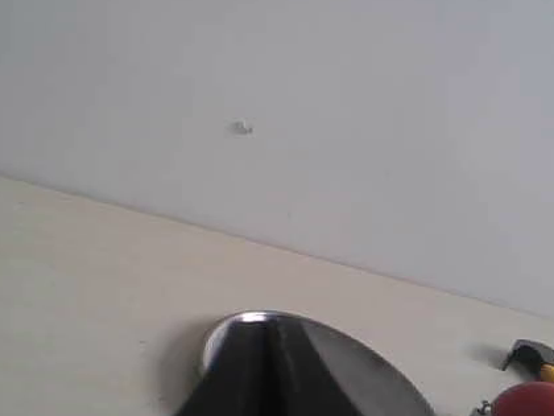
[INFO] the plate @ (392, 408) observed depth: 538 millimeters.
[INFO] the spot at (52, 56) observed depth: 613 millimeters.
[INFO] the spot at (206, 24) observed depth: 625 millimeters.
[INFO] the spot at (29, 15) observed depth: 593 millimeters.
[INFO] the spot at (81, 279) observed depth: 545 millimeters.
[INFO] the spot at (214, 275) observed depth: 637 millimeters.
